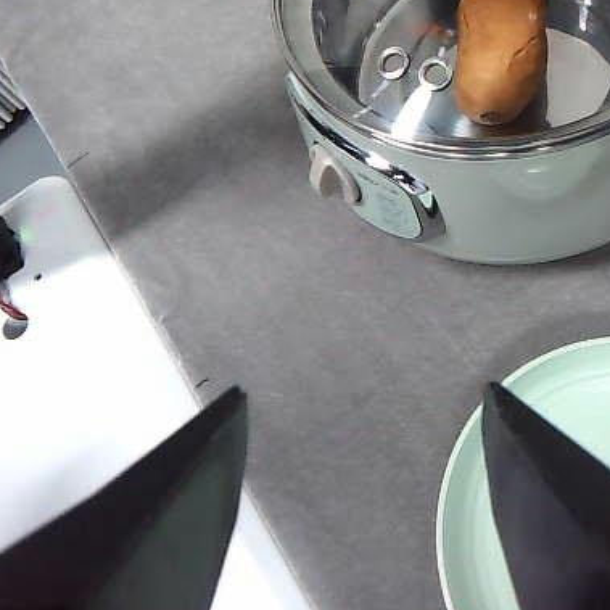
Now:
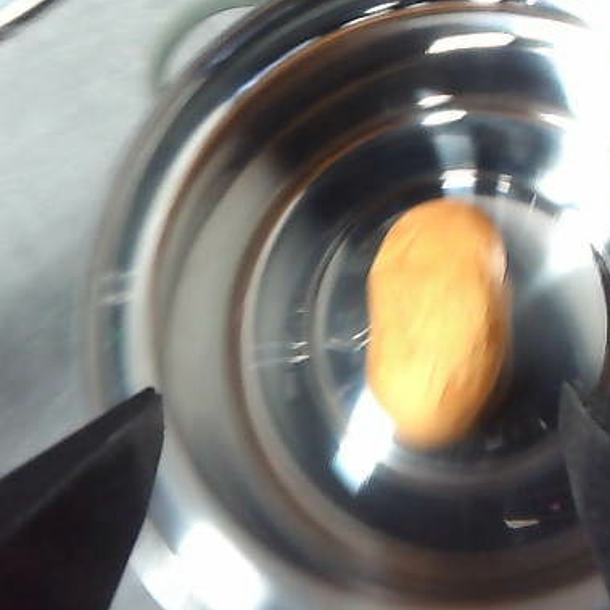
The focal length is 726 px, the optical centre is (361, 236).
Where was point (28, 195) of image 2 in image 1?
[173, 55]
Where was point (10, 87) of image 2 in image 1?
out of view
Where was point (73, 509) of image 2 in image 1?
on the gripper
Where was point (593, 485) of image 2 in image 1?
on the gripper
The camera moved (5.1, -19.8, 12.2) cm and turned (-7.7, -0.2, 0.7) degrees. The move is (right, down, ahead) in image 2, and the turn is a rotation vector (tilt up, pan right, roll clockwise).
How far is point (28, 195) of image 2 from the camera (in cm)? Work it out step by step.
In image 1: (173, 55)
Lens distortion: small
Without the rotation = (173, 55) rotated by (7.7, 0.2, -0.7) degrees = (165, -50)
Shift in y = -50 - 195 = -245 px
Pixels from centre = -50 - 236 = -286 px
Depth = (focal length * move down - pixels from centre * move ahead) / shift = (726 * (-19.8) - (-286) * 12.2) / (-245) = (-14374.8 - (-3489.2)) / (-245) = -10885.6 / (-245) = 44.4 cm
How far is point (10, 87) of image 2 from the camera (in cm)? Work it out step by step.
In image 1: out of view, so can't triangulate
Depth ≈ 47.9 cm
